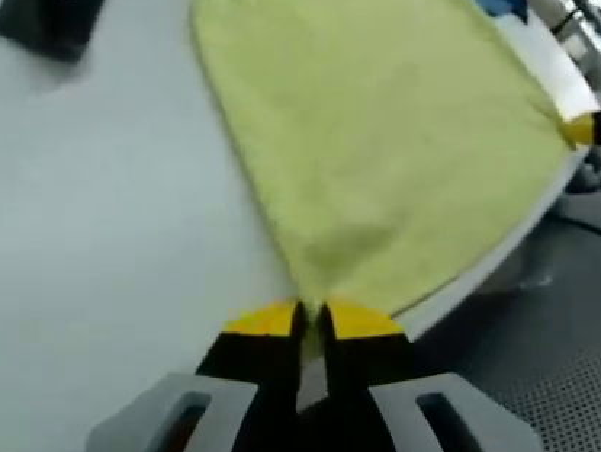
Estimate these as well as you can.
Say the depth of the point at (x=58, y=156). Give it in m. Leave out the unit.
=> 0.113
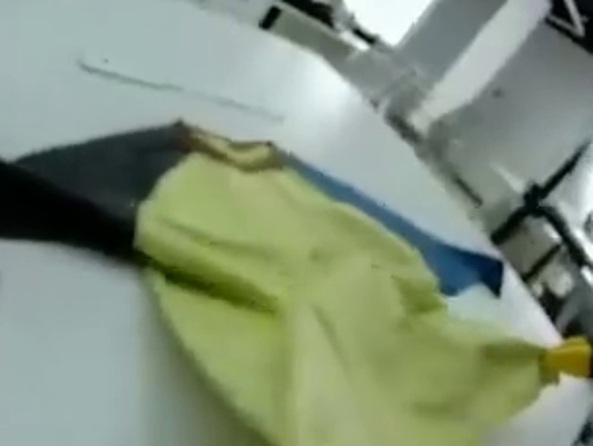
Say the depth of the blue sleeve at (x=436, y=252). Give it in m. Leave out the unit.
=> 0.538
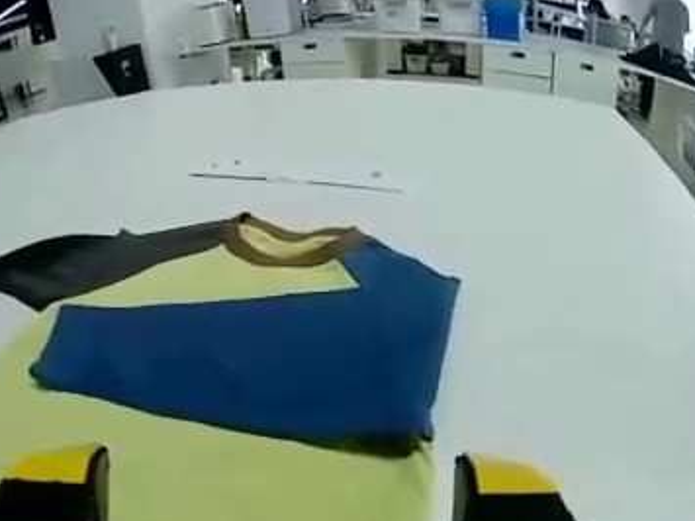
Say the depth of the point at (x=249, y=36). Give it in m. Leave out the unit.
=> 2.244
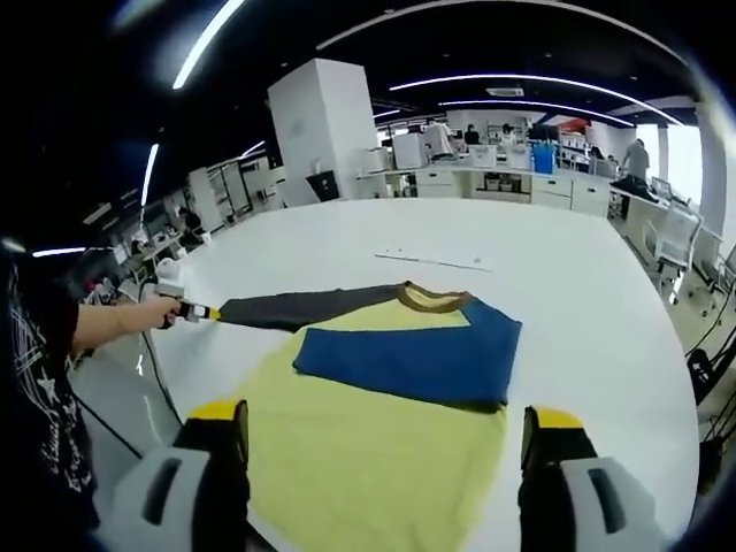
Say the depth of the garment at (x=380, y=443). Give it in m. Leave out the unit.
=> 0.228
